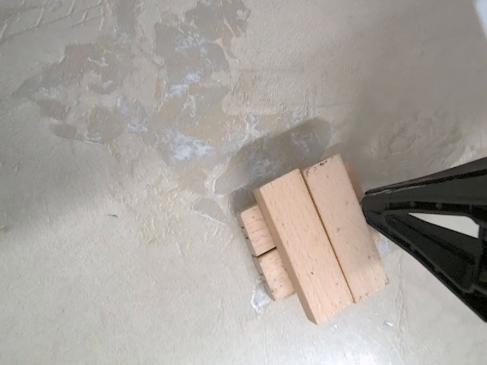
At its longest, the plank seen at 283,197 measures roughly 7.4 centimetres.
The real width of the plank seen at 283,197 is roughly 2.7 centimetres.
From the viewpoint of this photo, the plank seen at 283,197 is 19.3 centimetres away.
